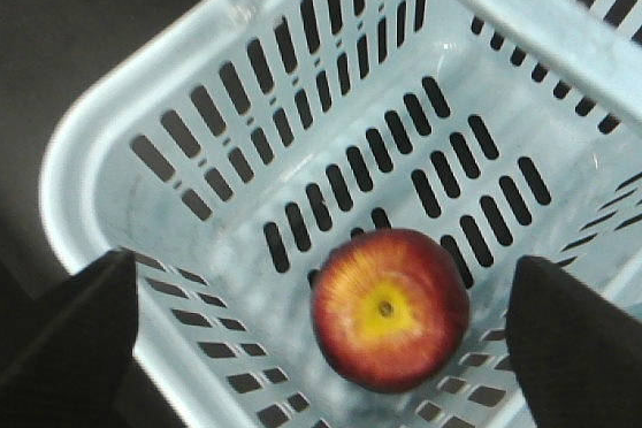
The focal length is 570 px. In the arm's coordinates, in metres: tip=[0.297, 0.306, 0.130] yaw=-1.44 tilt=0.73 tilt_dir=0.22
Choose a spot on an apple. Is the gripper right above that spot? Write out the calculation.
Apple: pixel (389, 297)
Where the gripper would land: (351, 334)
Gap right in the picture ≈ 0.019 m
Gap up in the picture ≈ 0.018 m
Picture right, in the arm's axes = (cos(yaw), sin(yaw)) = (cos(-1.44), sin(-1.44)) = (0.130, -0.991)
Picture up, in the arm's axes = (-sin(yaw), cos(yaw)) = (0.991, 0.130)
Move = gap right × picture right + gap up × picture up = 0.019 × (0.130, -0.991) + 0.018 × (0.991, 0.130) = (0.020, -0.016) m
Target = tip + move = (0.297, 0.306) + (0.020, -0.016) = (0.317, 0.290) m
Distance to move = √(0.020² + (-0.016)²) = 0.026 m
Lined up (within 0.02 m)? 0.026 ≥ 0.02, so no
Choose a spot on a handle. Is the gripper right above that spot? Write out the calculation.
Handle: pixel (603, 65)
Where the gripper would land: (351, 334)
Gap right in the picture ≈ 0.064 m
Gap up in the picture ≈ 0.054 m
Picture right, in the arm's axes = (cos(yaw), sin(yaw)) = (cos(-1.44), sin(-1.44)) = (0.130, -0.991)
Picture up, in the arm's axes = (-sin(yaw), cos(yaw)) = (0.991, 0.130)
Move = gap right × picture right + gap up × picture up = 0.064 × (0.130, -0.991) + 0.054 × (0.991, 0.130) = (0.062, -0.056) m
Target = tip + move = (0.297, 0.306) + (0.062, -0.056) = (0.359, 0.250) m
Distance to move = √(0.062² + (-0.056)²) = 0.084 m
Lined up (within 0.02 m)? 0.084 ≥ 0.02, so no
